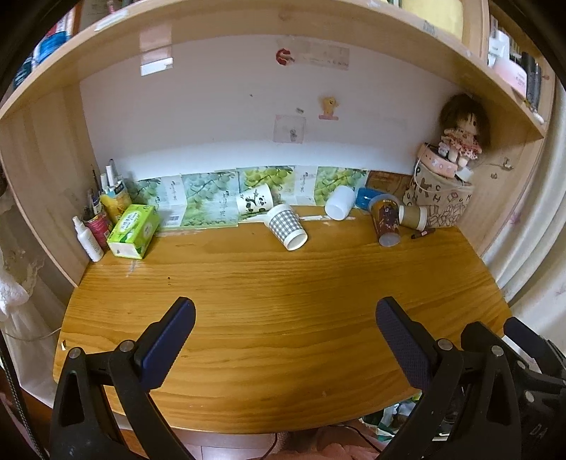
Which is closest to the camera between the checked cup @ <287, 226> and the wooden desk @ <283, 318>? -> The wooden desk
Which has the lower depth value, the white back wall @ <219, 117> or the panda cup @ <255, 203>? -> The white back wall
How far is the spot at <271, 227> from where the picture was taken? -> About 18.5 inches
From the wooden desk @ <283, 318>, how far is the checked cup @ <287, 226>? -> About 7.3 inches
